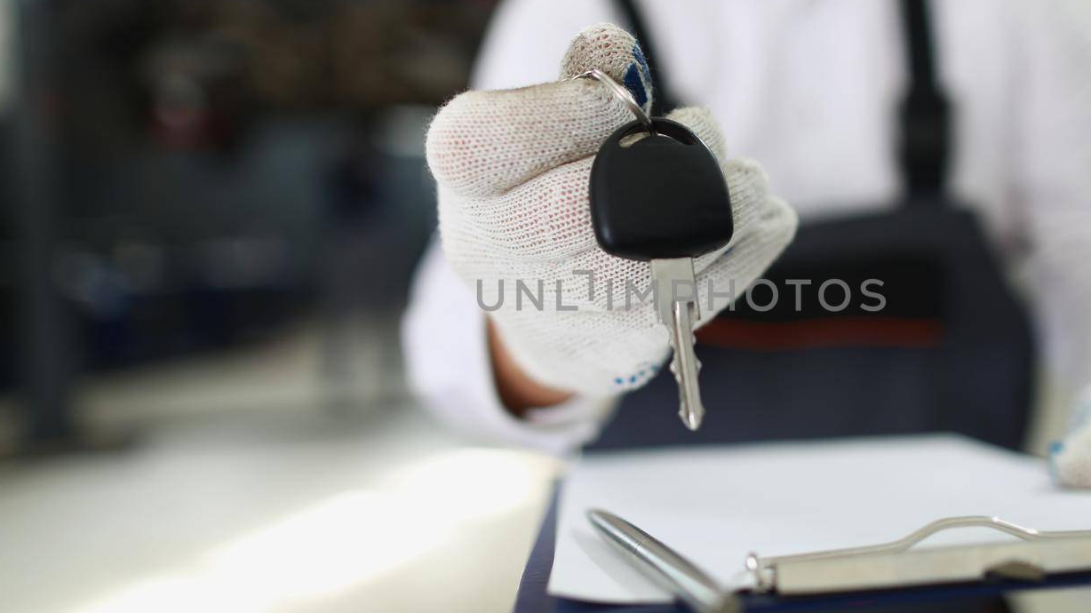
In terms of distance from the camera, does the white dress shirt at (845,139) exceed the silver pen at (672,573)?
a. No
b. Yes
b
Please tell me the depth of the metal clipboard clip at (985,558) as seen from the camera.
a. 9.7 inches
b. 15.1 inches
a
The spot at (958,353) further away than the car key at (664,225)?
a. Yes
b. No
a
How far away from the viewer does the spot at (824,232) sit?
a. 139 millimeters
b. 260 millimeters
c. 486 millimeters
c
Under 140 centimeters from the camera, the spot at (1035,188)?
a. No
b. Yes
b
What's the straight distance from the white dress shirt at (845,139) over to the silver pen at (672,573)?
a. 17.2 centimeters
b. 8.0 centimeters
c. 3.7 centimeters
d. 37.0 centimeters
d
